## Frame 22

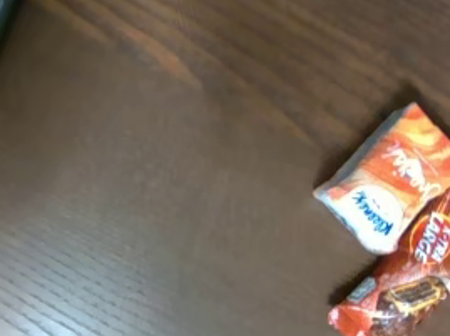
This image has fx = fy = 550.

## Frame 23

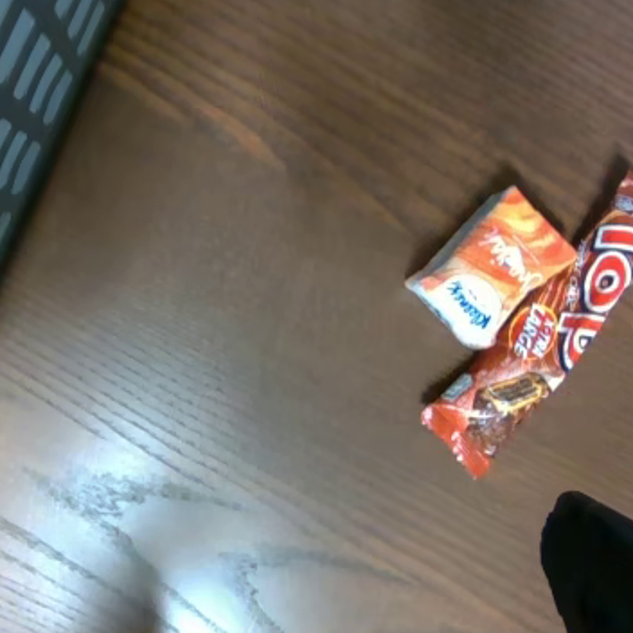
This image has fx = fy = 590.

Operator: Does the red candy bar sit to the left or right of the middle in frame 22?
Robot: right
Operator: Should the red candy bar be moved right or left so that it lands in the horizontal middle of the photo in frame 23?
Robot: left
